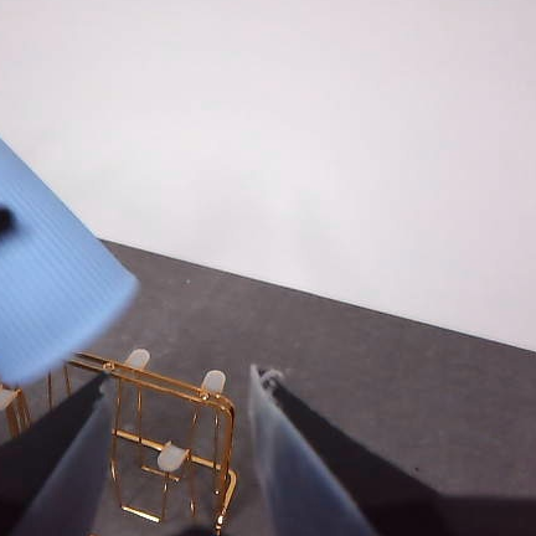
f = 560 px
How far does the hand need to go straight ahead to be even with the rack seen at 156,380? No need to be exact. Answer in a sentence.
=> The gripper's remaining advance to be level with the rack seen at 156,380 is 12 inches.
The rack seen at 156,380, relative to the gripper: left side or right side? Answer in a sentence.
=> Horizontally, the rack seen at 156,380 is offset from the gripper to the left.
